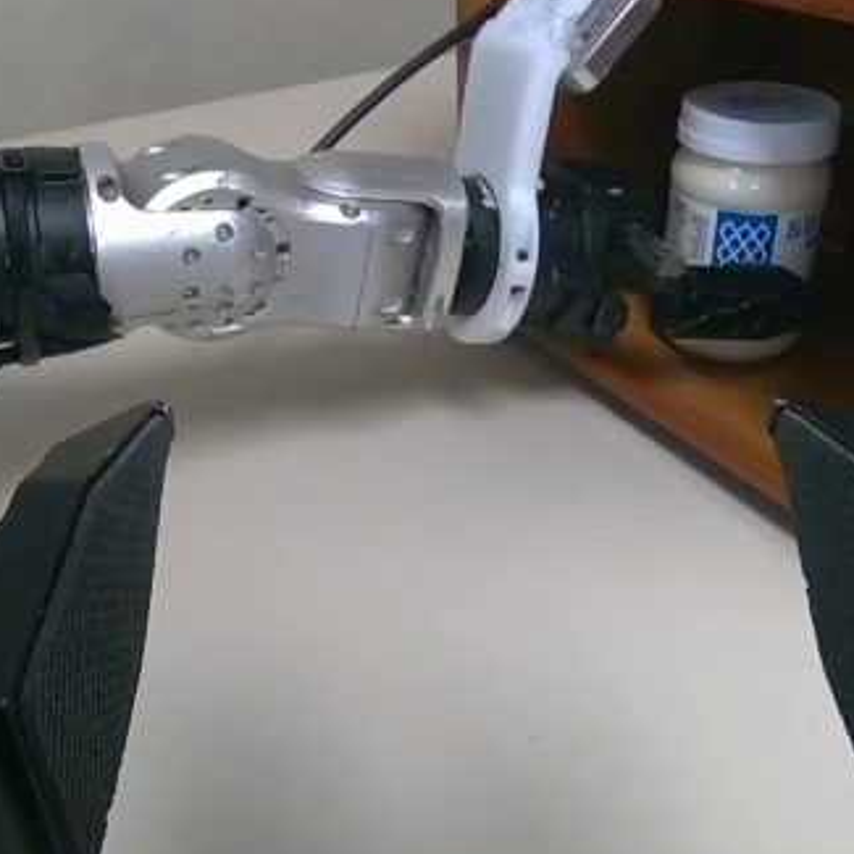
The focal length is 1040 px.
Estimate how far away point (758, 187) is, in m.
0.344
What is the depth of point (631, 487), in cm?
36.1
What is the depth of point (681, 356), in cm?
38.7
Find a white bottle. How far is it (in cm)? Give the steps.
Pixel: (750, 169)
Opposite edges: (673, 166), (829, 186)
Span in pixels = √((829 − 673)² + (186 − 166)²) = 157 px
True span ≈ 5.3 cm
Distance = focal length × true span / span in pixels = 1040 × 5.3 / 157 = 35.1 cm
